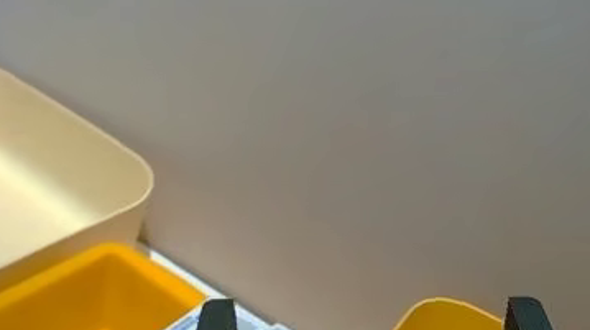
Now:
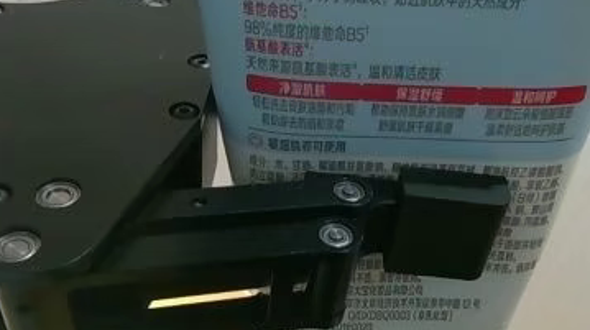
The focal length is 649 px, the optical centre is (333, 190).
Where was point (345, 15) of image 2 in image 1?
out of view
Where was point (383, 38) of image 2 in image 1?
out of view
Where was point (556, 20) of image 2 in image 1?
out of view
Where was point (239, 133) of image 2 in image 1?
out of view
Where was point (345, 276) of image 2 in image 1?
out of view
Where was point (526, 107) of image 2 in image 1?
out of view
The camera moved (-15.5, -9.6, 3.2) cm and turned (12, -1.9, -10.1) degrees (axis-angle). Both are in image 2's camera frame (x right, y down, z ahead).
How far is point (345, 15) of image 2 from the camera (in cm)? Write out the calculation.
Match in image 1: out of view, so can't triangulate
Depth by eye ≈ 9.8 cm
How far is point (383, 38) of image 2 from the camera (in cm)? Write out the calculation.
Match in image 1: out of view, so can't triangulate
Depth by eye ≈ 10.0 cm
